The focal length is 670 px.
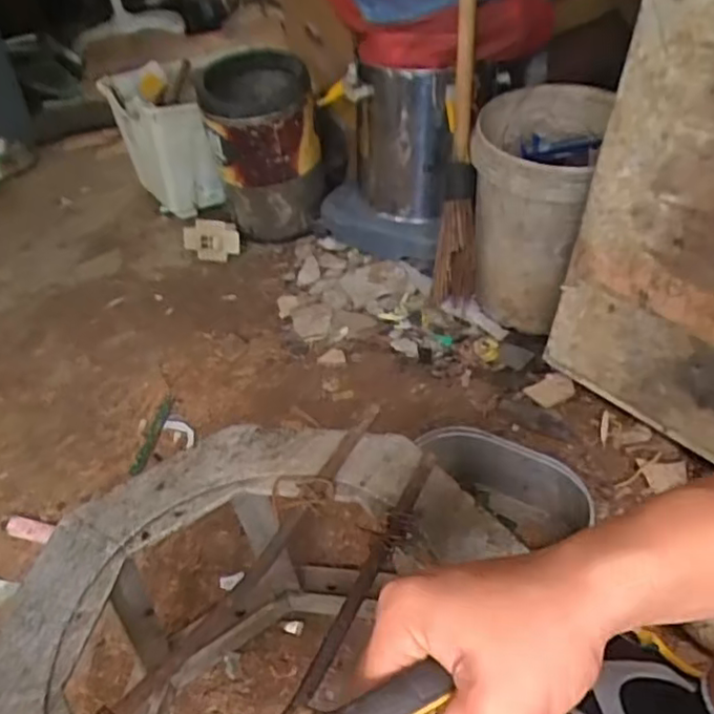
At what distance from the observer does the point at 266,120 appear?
4.704 feet

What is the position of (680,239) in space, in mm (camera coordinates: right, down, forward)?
(430, -156, 884)

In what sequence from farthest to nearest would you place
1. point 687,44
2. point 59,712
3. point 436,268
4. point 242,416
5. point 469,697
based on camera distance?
point 436,268 → point 242,416 → point 687,44 → point 59,712 → point 469,697

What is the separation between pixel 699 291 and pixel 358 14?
0.846 meters

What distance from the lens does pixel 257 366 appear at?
126.4 cm

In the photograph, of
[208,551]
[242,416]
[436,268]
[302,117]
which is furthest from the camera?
[302,117]

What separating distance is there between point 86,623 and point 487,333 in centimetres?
100.3

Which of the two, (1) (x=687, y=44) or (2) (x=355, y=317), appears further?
(2) (x=355, y=317)

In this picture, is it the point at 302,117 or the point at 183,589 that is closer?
the point at 183,589

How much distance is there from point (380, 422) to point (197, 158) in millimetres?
943

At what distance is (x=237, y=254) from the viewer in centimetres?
162.6

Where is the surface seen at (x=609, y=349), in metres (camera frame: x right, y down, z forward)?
(0.390, -0.012, 1.029)

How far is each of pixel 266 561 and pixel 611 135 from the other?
792mm

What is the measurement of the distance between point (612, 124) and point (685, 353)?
344mm

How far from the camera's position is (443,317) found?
1.372 m

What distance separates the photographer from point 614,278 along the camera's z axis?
989mm

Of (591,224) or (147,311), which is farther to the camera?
(147,311)

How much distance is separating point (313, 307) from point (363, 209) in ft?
0.997

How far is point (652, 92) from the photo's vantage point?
914mm

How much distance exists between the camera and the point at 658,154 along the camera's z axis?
913 millimetres

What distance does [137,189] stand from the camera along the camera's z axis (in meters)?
1.942

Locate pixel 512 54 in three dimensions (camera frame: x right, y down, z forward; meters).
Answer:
(0.347, -0.674, 1.481)

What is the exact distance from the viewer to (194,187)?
5.661 ft
